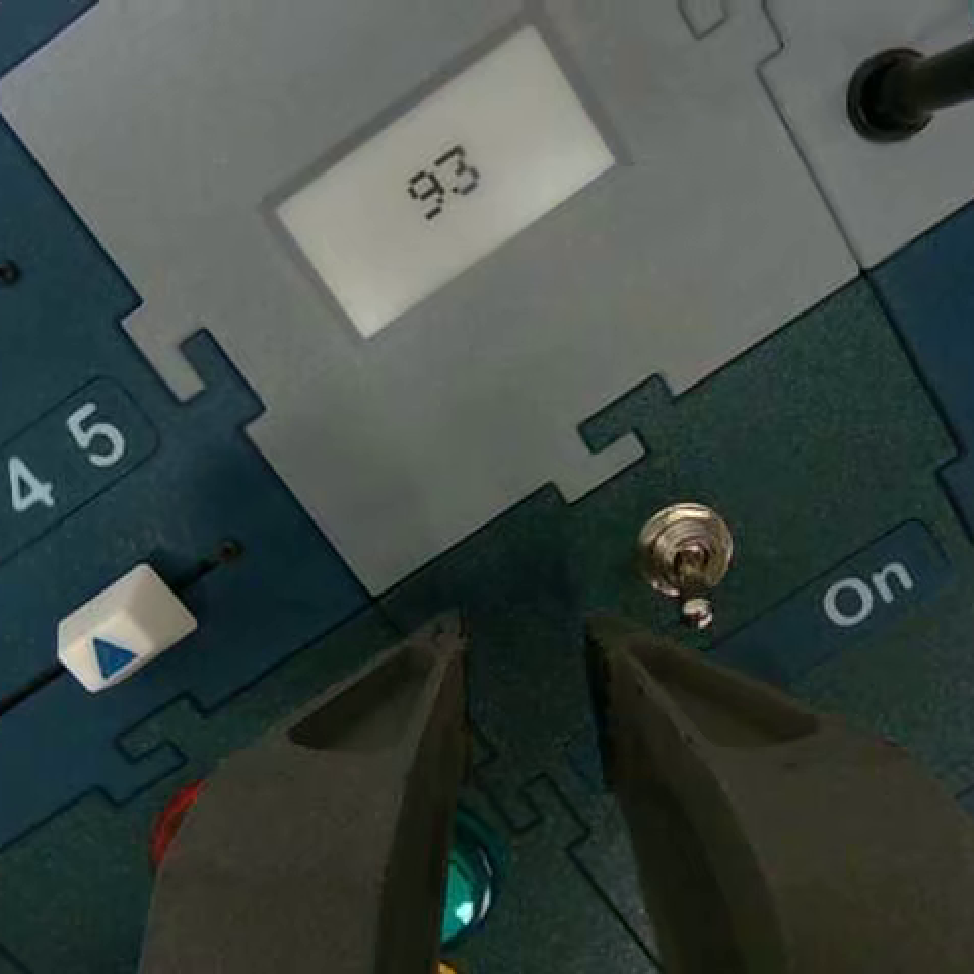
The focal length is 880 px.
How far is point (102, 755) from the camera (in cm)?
15.5
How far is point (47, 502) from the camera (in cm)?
14.3
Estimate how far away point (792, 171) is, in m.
0.137
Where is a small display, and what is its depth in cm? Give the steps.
Pixel: (494, 151)
Edges: (319, 272), (575, 92)
Span in pixels = sqrt((575 - 319)**2 + (272 - 92)**2) = 313 px
True span ~ 4.7 cm
Depth = focal length * true span / span in pixels = 880 * 4.7 / 313 = 13.2 cm
